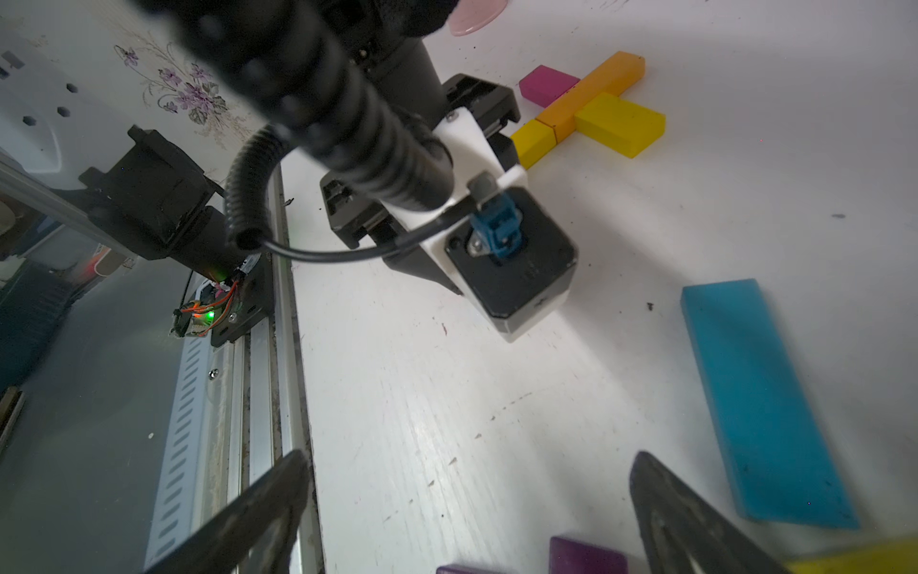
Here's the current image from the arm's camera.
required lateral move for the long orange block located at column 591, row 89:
right
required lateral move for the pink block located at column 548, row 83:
right
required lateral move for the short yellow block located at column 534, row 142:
right
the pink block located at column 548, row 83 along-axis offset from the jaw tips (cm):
28.3
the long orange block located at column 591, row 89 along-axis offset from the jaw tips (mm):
244
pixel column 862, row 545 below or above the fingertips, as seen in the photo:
below
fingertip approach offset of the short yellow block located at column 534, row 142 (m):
0.222
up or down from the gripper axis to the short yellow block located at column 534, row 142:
up
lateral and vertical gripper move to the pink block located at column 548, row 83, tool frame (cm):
7.8 right and 11.0 up
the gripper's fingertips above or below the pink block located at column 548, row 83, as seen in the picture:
below
